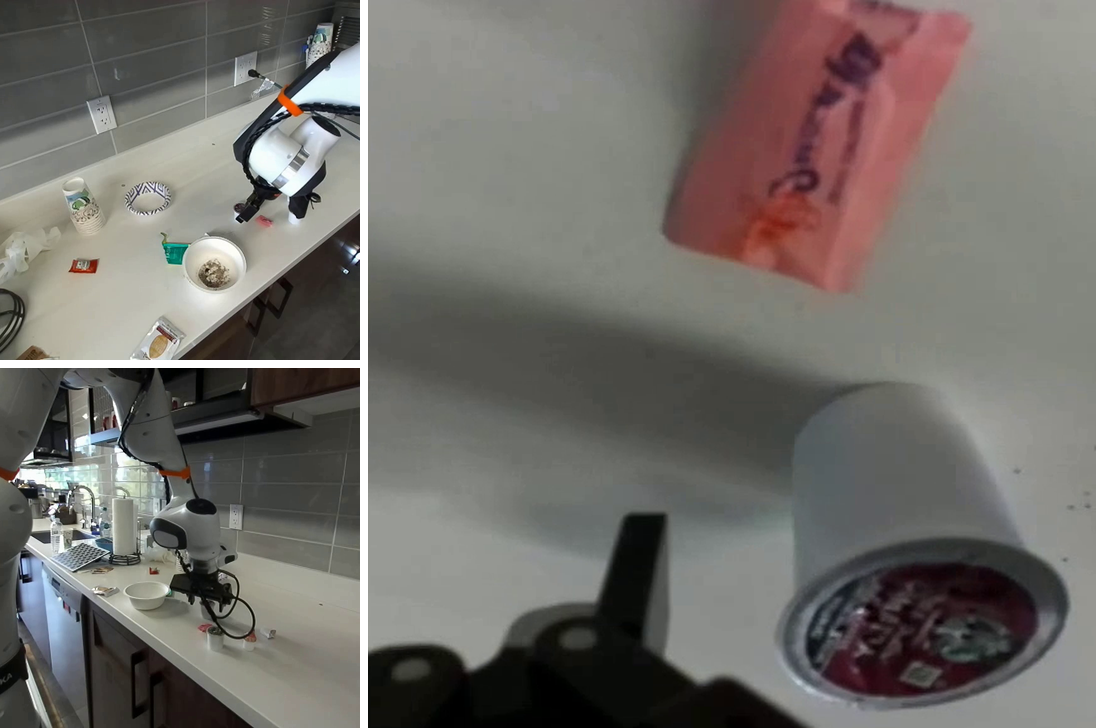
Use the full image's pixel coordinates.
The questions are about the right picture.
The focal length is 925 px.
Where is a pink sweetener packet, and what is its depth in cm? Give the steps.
Pixel: (821, 144)
Endpoints: (727, 87), (906, 169)
Size in the image = √((906 − 727)² + (169 − 87)²) = 197 px
Physical size ≈ 2.9 cm
Depth = focal length × physical size / size in the image = 925 × 2.9 / 197 = 13.6 cm
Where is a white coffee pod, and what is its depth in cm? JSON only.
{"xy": [894, 468], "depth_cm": 16.0}
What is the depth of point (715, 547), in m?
0.21
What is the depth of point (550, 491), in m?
0.19
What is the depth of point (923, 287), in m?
0.16
